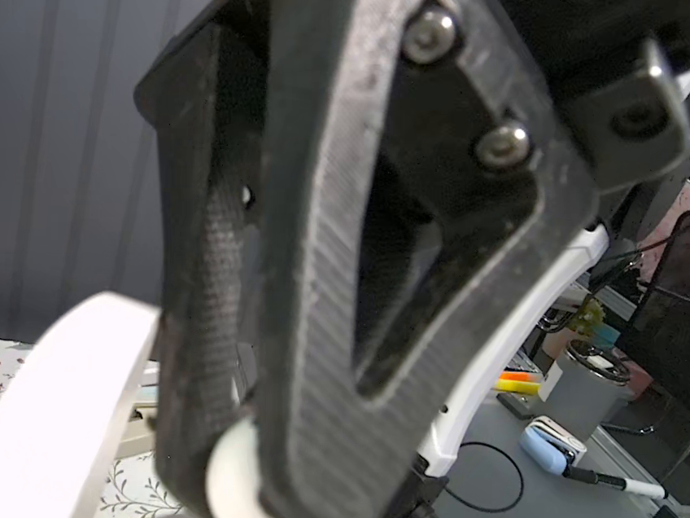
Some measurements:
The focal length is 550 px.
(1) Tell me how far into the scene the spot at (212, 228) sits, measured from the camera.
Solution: about 0.083 meters
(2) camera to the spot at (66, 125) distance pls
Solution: about 0.522 meters
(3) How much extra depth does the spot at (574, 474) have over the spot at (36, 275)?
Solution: about 0.205 meters
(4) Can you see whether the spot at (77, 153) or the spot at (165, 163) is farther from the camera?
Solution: the spot at (77, 153)
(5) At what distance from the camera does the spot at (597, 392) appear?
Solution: about 0.827 meters
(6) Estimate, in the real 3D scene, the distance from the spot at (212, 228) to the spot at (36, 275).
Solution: about 0.603 meters
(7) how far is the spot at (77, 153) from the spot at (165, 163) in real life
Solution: about 0.527 meters
